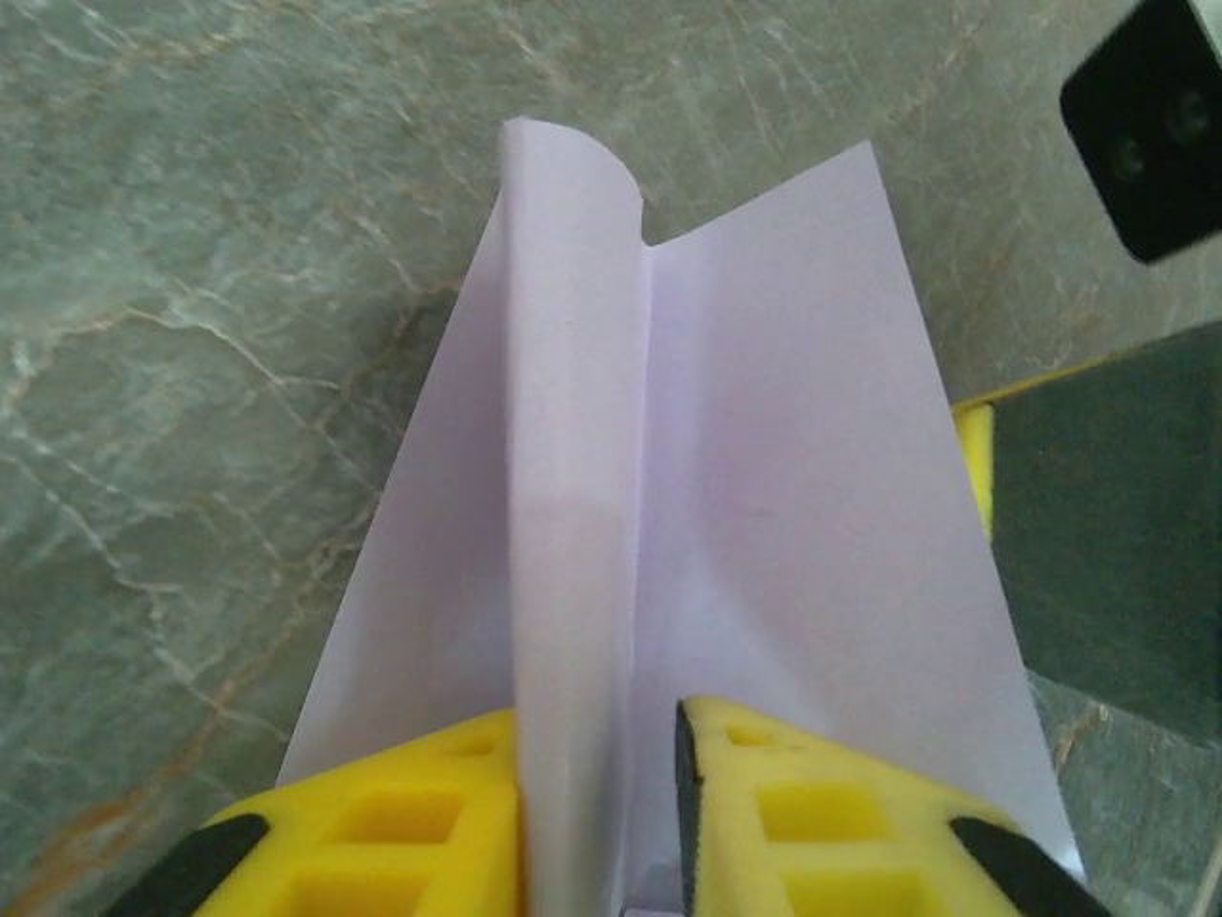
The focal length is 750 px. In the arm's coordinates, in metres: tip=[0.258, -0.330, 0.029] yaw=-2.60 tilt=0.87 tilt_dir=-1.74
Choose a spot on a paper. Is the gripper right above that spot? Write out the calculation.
Paper: at (680, 476)
Where the gripper would land: (542, 720)
Error right in the image ≈ 0.020 m
Error up in the image ≈ 0.036 m
Image right, in the arm's axes = (cos(yaw), sin(yaw)) = (cos(-2.60), sin(-2.60)) = (-0.857, -0.516)
Image up, in the arm's axes = (-sin(yaw), cos(yaw)) = (0.516, -0.857)
Move = error right × image right + error up × image up = 0.020 × (-0.857, -0.516) + 0.036 × (0.516, -0.857) = (0.001, -0.041) m
Goal = tip + move = (0.258, -0.330) + (0.001, -0.041) = (0.259, -0.371) m
Length of the move = √(0.001² + (-0.041)²) = 0.041 m
Lined up (within 0.02 m)? 0.041 ≥ 0.02, so no
